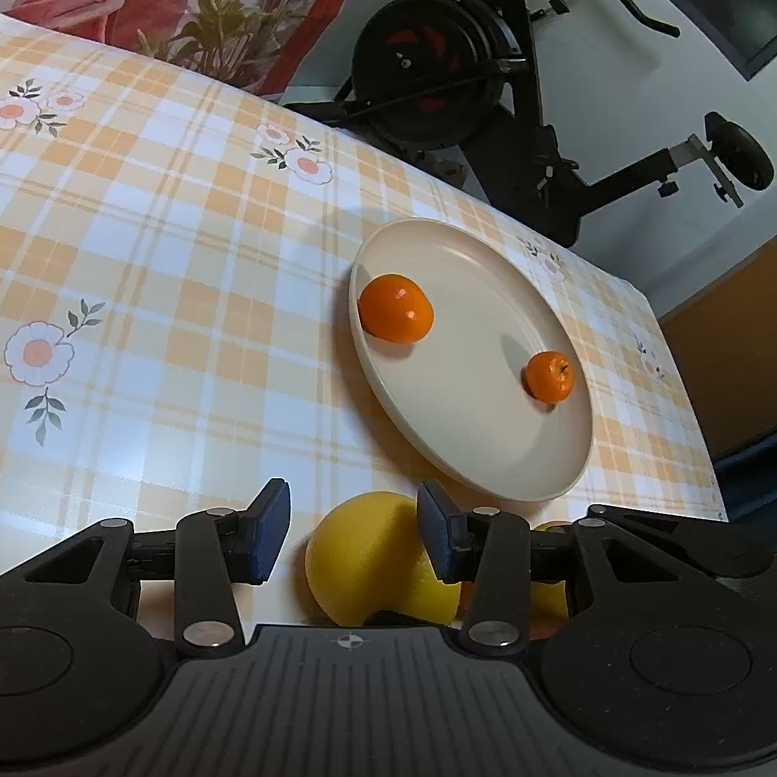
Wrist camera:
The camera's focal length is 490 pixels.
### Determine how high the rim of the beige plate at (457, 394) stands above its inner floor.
0.021 metres

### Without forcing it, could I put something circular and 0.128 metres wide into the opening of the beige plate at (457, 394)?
yep

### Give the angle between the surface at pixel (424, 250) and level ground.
34°

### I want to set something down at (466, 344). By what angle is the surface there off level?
3°

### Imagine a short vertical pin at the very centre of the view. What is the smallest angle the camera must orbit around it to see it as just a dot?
44°

